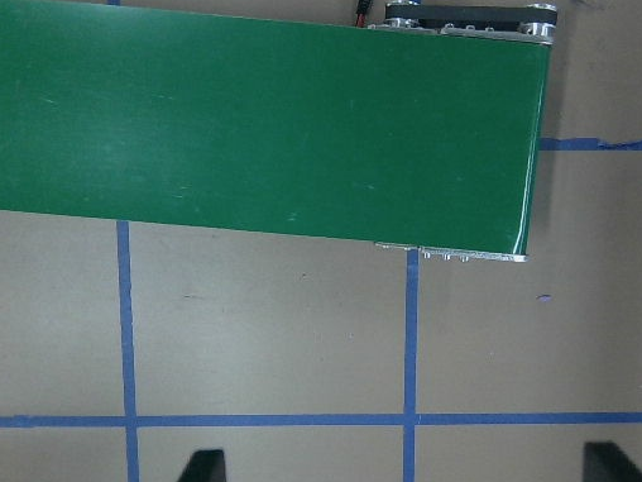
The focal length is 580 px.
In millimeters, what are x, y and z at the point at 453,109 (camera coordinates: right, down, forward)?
(94, -94, 410)

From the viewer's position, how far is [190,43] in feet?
1.362

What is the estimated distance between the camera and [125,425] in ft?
1.732

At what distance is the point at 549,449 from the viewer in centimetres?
51.2

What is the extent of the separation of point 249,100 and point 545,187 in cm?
25.4

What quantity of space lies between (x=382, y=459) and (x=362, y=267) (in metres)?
0.175

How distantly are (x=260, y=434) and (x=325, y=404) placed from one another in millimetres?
64

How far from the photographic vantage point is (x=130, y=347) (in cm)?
51.8

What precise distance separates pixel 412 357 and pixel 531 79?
0.818 feet

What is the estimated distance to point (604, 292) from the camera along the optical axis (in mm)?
491

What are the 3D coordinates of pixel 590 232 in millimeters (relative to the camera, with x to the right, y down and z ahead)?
(231, -8, 485)

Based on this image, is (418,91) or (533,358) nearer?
(418,91)

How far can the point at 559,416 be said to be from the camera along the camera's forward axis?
508mm

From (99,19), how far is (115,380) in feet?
0.971

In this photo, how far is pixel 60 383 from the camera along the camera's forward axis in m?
0.525

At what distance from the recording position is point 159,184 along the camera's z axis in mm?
427

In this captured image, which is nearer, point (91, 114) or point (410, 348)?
point (91, 114)

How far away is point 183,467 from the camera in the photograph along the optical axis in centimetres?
53.0

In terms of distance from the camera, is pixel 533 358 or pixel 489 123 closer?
pixel 489 123

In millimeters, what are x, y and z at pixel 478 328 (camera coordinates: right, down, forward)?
(137, 76, 501)

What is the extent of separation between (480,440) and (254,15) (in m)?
0.412
